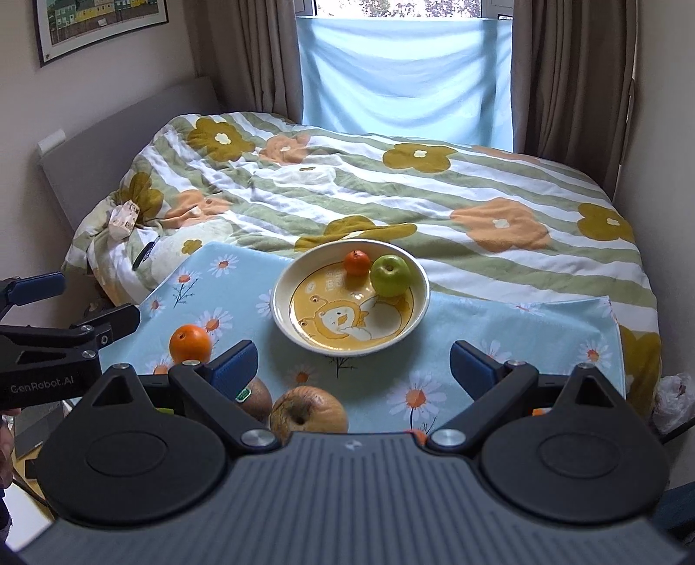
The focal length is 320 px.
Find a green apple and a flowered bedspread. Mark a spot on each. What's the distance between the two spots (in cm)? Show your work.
Green apple: at (389, 275), depth ≈ 38.7 cm
Flowered bedspread: at (495, 224), depth ≈ 81.2 cm
Offset across the image ≈ 36.7 cm
Depth offset = 81.2 − 38.7 = 42.5 cm
Total distance = √(offset across the image² + depth offset²) = √(36.7² + 42.5²) = 56.2 cm
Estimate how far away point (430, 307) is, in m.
0.41
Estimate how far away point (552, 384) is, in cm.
7.8
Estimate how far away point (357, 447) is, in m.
0.06
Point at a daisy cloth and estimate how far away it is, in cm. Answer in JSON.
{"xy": [402, 387], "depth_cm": 32.8}
